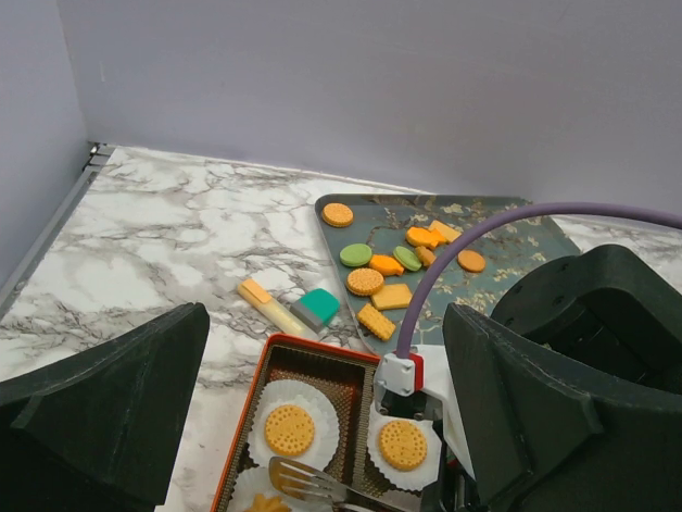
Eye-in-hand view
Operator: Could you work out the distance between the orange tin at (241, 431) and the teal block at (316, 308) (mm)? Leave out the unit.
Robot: 178
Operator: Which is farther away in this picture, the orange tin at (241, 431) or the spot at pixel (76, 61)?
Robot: spot at pixel (76, 61)
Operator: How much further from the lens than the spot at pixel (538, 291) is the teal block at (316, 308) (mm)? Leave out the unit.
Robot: 296
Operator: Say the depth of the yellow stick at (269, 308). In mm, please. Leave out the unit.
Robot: 498
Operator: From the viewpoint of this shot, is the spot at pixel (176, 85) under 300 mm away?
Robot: no
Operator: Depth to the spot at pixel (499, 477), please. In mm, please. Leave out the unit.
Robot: 99
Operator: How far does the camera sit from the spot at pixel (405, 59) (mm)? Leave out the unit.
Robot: 624
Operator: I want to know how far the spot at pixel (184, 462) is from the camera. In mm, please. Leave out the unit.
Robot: 372
